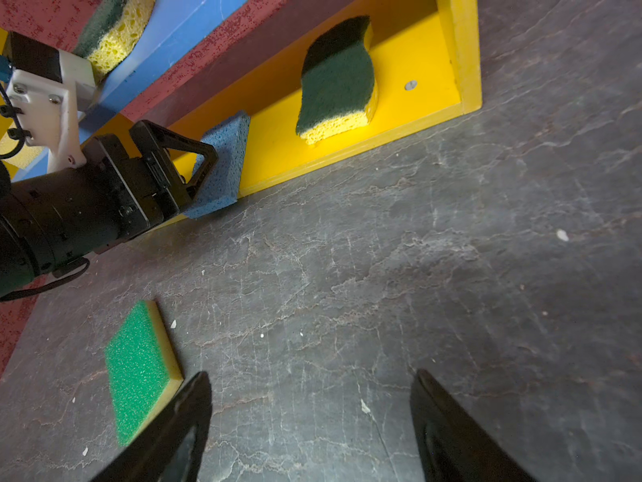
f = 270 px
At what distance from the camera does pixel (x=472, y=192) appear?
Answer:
around 17.9 cm
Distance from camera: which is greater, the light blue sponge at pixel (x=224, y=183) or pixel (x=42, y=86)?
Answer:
the light blue sponge at pixel (x=224, y=183)
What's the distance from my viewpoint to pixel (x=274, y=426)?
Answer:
around 18.8 cm
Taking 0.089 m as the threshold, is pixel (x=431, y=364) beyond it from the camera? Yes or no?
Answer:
yes
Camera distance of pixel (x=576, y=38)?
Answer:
around 18.2 cm
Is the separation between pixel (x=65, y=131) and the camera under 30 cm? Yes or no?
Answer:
yes
